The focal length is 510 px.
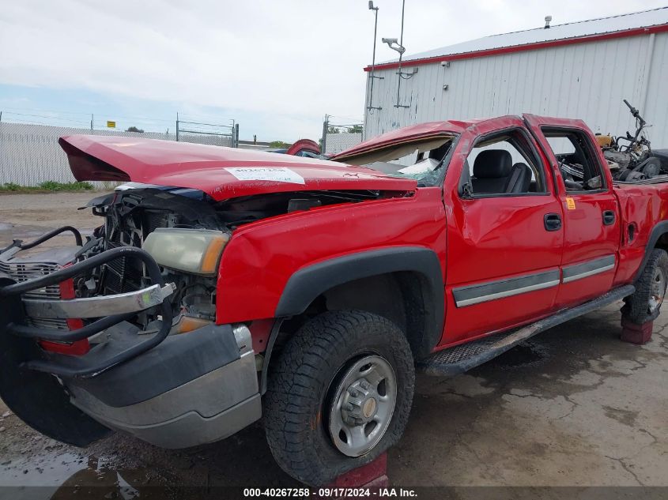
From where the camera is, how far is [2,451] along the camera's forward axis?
2.74m

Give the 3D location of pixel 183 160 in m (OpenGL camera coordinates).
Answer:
(-0.65, 0.39, -2.20)

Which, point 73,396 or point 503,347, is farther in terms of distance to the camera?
point 503,347

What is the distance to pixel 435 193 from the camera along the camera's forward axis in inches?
102

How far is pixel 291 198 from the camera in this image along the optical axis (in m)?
2.27

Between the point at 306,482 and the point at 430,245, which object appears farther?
the point at 430,245

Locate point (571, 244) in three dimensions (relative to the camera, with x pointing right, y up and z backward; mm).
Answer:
(1585, 37, -3383)

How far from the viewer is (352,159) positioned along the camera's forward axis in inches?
152

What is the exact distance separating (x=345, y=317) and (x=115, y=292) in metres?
1.13

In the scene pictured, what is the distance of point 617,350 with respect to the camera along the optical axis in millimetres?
4457

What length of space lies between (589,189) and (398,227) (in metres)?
2.22

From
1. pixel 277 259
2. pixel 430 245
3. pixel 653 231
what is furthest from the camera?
pixel 653 231

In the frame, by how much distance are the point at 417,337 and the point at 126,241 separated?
1598 mm

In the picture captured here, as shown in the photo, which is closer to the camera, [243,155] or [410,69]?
[243,155]

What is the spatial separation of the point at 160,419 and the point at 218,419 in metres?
0.20

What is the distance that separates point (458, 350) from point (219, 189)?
1.71 metres

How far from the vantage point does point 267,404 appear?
2092 millimetres

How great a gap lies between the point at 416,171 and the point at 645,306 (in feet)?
9.11

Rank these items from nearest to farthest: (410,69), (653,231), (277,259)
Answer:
1. (277,259)
2. (653,231)
3. (410,69)

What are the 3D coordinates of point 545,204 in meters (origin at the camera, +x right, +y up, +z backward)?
(1.33, 0.28, -3.19)

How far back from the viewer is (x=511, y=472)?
260 cm

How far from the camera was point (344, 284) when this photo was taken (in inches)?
96.0

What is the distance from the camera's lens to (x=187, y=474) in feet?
8.41
